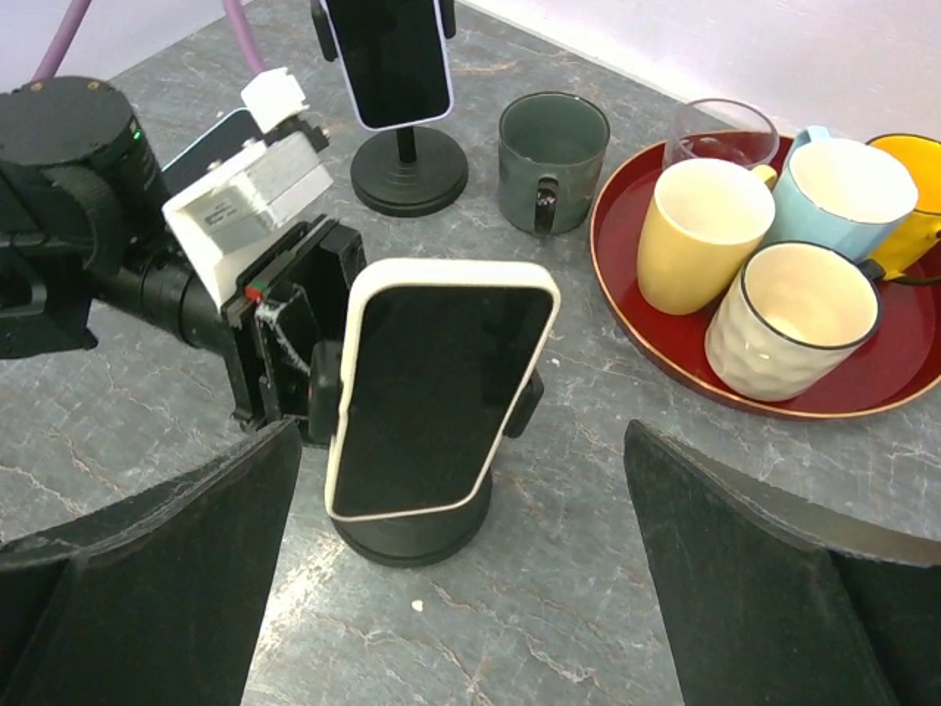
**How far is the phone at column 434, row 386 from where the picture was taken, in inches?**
9.1 inches

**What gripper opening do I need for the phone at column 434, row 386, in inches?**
3.0 inches

